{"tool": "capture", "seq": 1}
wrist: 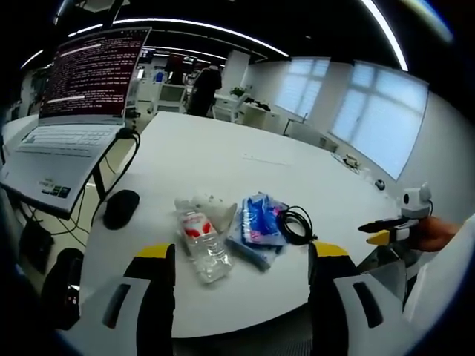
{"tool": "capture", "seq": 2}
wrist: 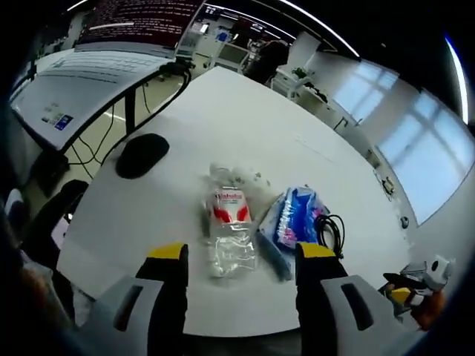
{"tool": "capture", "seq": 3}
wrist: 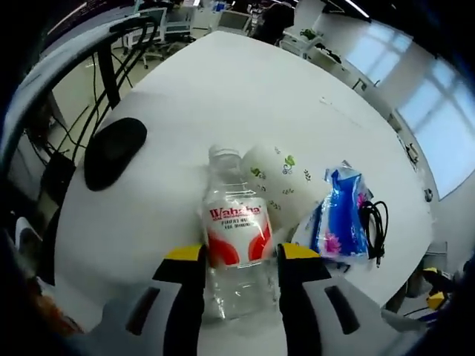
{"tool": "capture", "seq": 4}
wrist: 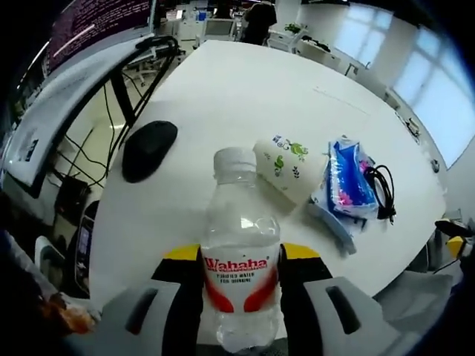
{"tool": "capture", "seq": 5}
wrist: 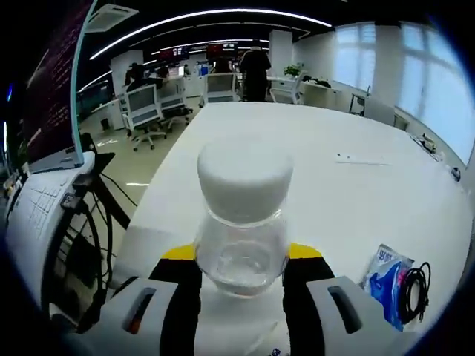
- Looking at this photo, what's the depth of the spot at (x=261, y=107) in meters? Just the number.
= 0.72
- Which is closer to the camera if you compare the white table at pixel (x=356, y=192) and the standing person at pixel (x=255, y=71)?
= white table
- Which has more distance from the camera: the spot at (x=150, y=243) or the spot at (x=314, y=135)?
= spot at (x=314, y=135)
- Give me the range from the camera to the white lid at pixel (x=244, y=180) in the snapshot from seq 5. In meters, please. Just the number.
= 0.05
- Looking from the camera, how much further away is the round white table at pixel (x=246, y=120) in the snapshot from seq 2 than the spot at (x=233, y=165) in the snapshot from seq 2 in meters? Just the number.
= 0.16
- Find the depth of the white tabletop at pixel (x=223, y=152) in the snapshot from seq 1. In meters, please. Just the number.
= 0.65
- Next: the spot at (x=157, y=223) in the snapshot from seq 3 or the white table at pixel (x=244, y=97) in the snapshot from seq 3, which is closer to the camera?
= spot at (x=157, y=223) in the snapshot from seq 3
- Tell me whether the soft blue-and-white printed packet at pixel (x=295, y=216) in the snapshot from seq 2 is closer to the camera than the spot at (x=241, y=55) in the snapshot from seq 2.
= Yes.
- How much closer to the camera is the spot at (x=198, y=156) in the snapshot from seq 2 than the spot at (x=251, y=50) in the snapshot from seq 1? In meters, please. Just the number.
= 3.93
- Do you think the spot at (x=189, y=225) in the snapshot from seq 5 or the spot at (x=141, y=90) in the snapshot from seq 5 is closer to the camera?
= spot at (x=189, y=225) in the snapshot from seq 5
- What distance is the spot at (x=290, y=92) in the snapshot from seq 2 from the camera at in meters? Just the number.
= 2.06
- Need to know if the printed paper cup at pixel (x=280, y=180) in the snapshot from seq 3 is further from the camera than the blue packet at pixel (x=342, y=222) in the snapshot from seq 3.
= No.
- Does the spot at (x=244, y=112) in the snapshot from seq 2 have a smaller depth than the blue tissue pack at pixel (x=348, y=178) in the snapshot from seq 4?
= No.
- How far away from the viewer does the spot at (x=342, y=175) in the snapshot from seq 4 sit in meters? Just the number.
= 0.21
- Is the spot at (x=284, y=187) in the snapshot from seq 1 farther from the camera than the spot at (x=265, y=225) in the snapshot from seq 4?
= Yes.
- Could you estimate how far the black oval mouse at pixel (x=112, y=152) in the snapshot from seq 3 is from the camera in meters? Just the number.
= 0.13
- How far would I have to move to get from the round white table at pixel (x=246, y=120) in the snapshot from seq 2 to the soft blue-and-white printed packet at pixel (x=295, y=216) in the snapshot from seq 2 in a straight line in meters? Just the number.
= 0.34
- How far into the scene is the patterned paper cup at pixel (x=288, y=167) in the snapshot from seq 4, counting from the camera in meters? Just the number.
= 0.16
